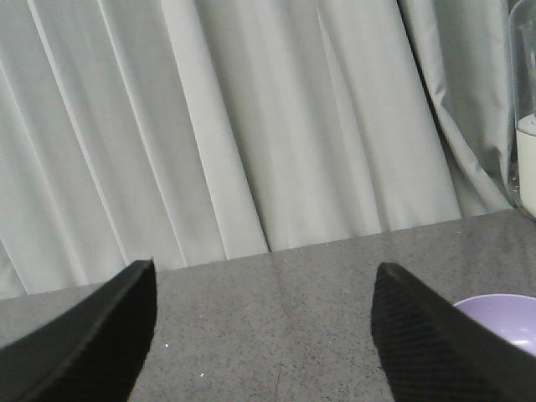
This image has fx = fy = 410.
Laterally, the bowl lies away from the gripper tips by 265 millimetres to the right.
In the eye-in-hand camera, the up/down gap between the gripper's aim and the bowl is 223 millimetres down.
